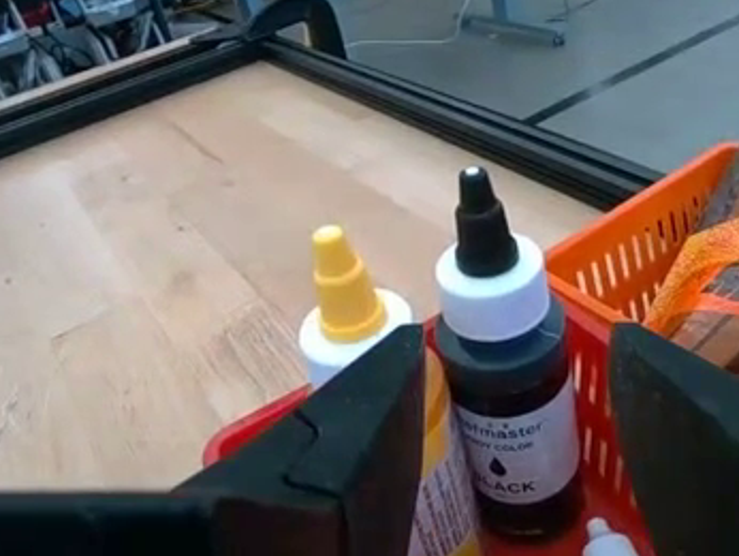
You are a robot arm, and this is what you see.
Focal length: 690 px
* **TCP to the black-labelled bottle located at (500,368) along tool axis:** 4.8 centimeters.
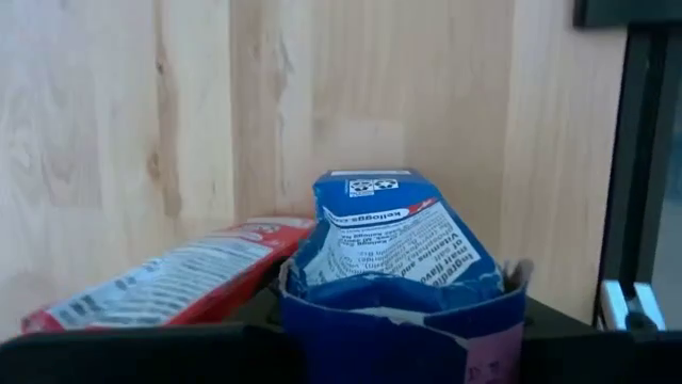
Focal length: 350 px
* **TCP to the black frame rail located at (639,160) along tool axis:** 4.5 centimeters.
